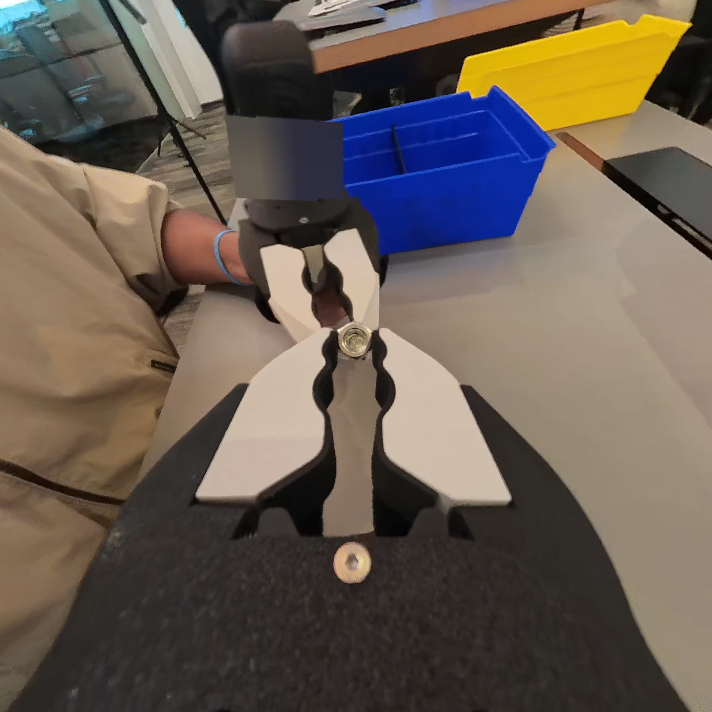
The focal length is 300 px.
### Please compare the yellow bin at (x=570, y=65) and the nut at (x=354, y=343) and say which is nearer to the camera.
the nut

### What's the range from the camera to pixel (x=638, y=568)?
about 18.1 cm

### What is the distance between pixel (x=638, y=568) and the nut at (x=354, y=343), measured point to point?
about 22.2 cm

### Depth to pixel (x=89, y=378), please.
about 30.5 cm

### How much distance separates the camera from pixel (x=45, y=608)?
about 21.8 cm

### How far into the scene is the blue divided bin at (x=443, y=193), counting from the camera?
about 32.4 cm

### Give me the range from the camera to pixel (x=349, y=5).
about 74.0 cm

